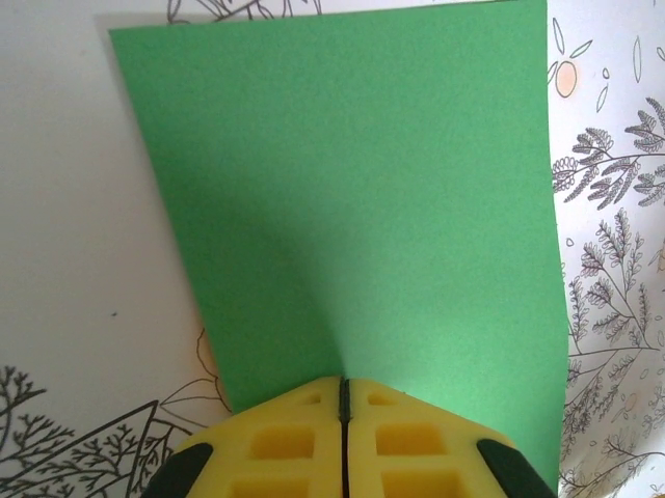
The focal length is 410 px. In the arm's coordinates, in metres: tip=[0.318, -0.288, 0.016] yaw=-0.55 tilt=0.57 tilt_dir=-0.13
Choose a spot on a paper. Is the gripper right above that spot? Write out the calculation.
Paper: pixel (353, 206)
Where the gripper would land: (340, 394)
Error right in the image ≈ 0.003 m
Error up in the image ≈ 0.044 m
Image right, in the arm's axes = (cos(yaw), sin(yaw)) = (cos(-0.55), sin(-0.55)) = (0.853, -0.523)
Image up, in the arm's axes = (-sin(yaw), cos(yaw)) = (0.523, 0.853)
Move = error right × image right + error up × image up = 0.003 × (0.853, -0.523) + 0.044 × (0.523, 0.853) = (0.026, 0.036) m
Target = tip + move = (0.318, -0.288) + (0.026, 0.036) = (0.344, -0.252) m
Distance to move = √(0.026² + 0.036²) = 0.044 m
Lined up (within 0.02 m)? 0.044 ≥ 0.02, so no
